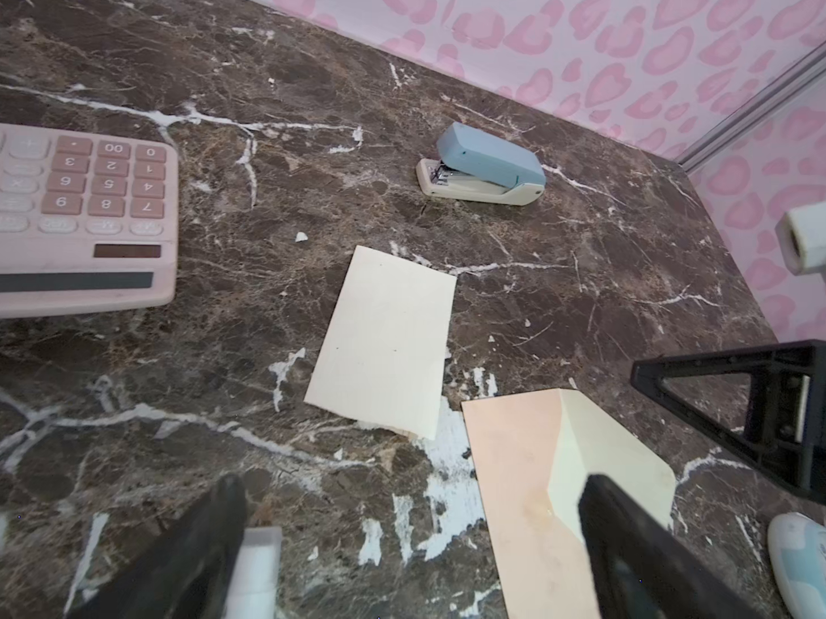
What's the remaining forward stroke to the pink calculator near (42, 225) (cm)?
15.0 centimeters.
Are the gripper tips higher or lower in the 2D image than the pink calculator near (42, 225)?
Lower.
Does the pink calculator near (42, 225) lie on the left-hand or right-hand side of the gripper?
Left.
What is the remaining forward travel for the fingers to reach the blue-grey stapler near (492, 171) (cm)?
34.0 centimeters.
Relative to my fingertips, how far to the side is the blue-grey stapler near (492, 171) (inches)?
3.5 inches right.
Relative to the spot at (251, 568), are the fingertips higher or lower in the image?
Higher.
